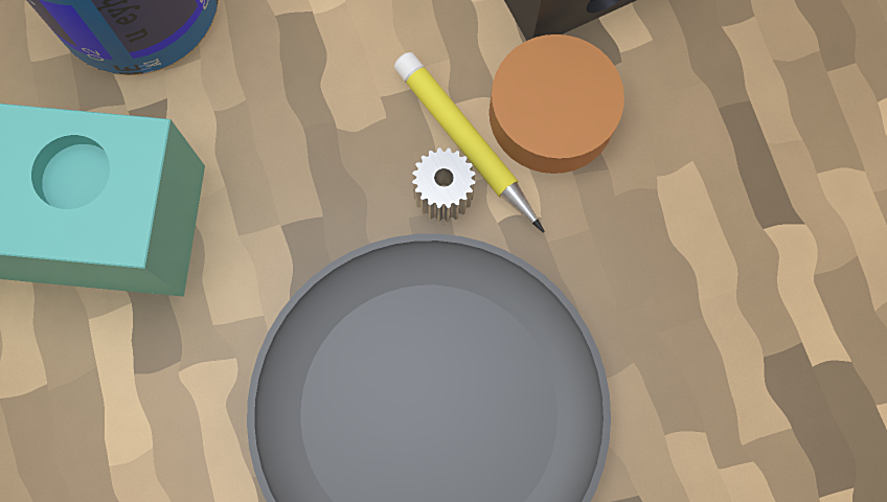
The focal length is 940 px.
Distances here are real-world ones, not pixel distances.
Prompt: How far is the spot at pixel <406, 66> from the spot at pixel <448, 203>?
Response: 6.9 centimeters

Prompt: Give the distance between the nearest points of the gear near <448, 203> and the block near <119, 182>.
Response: 9.1 centimeters

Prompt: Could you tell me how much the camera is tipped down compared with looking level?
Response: 76 deg

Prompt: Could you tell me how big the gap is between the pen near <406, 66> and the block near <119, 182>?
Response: 9.2 centimeters

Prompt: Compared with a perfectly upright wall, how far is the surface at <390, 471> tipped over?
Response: 90 deg

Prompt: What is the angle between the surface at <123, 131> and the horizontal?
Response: 0 deg

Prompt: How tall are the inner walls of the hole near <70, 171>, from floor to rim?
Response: 1.0 centimeters

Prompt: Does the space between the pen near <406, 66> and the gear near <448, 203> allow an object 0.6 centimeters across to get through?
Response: no

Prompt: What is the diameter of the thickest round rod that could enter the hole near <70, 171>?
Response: 2.9 centimeters

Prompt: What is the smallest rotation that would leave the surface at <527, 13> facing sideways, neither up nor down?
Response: 0 deg

